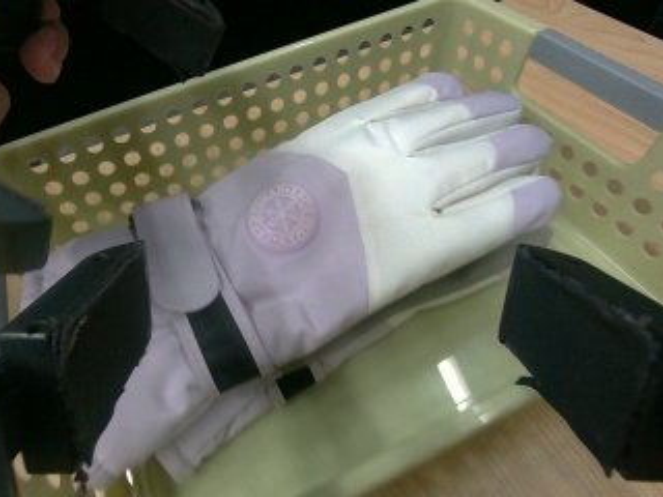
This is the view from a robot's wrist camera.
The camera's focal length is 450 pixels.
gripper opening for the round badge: 2.8 cm
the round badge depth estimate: 18.4 cm
